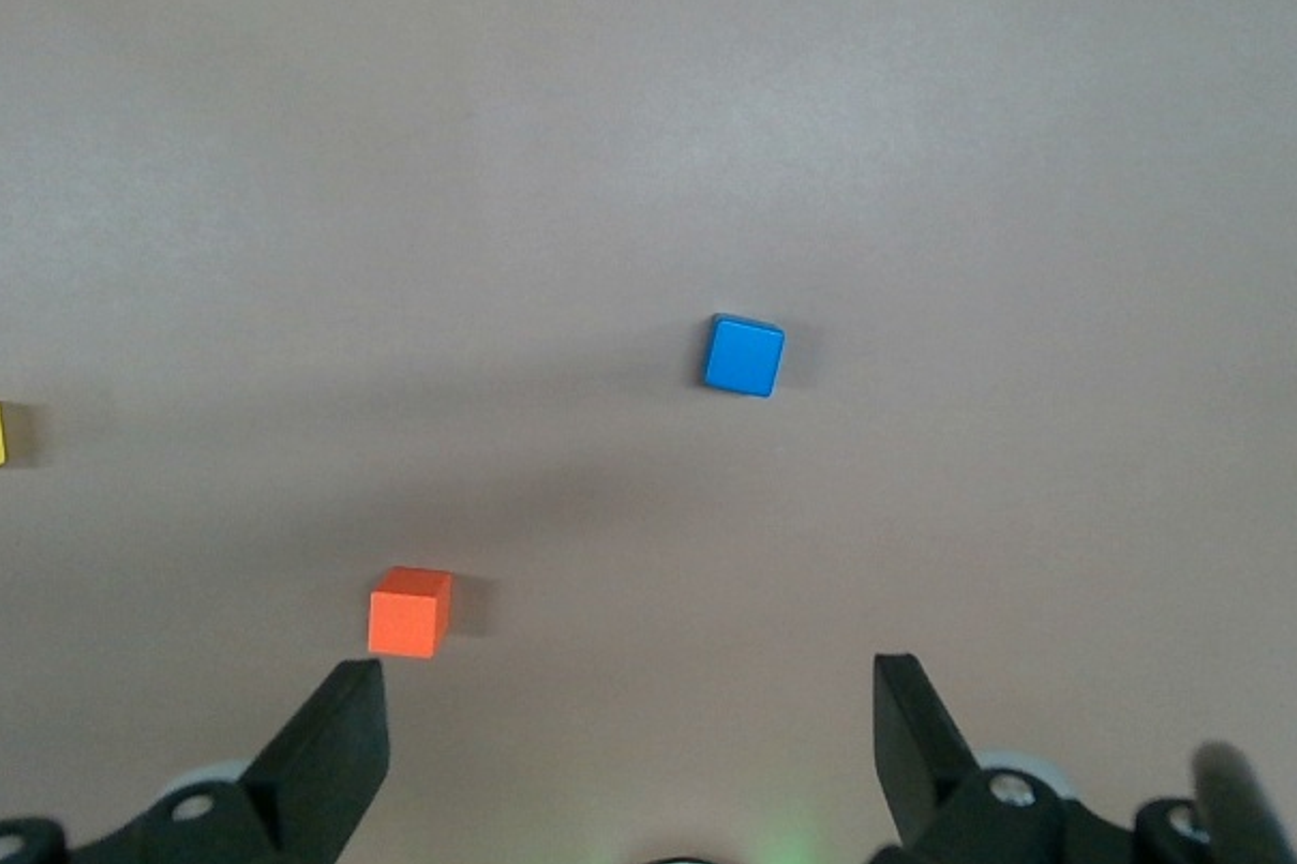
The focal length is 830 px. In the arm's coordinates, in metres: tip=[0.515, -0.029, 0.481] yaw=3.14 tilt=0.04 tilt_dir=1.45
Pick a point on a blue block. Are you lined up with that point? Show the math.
Blue block: at (747, 354)
Going straight down, the gripper lands at: (667, 348)
Offset right in the image: about 0.058 m
Offset up in the image: about 0.001 m
Image right, in the arm's axes = (cos(yaw), sin(yaw)) = (cos(3.14), sin(3.14)) = (-1.000, 0.002)
Image up, in the arm's axes = (-sin(yaw), cos(yaw)) = (-0.002, -1.000)
Move = offset right * image right + offset up * image up = 0.058 * (-1.000, 0.002) + 0.001 * (-0.002, -1.000) = (-0.058, -0.001) m
New position = tip + move = (0.515, -0.029) + (-0.058, -0.001) = (0.457, -0.030) m
Length of the move = sqrt((-0.058)^2 + (-0.001)^2) = 0.058 m
Lined up (within 0.02 m)? 0.058 >= 0.02, so no
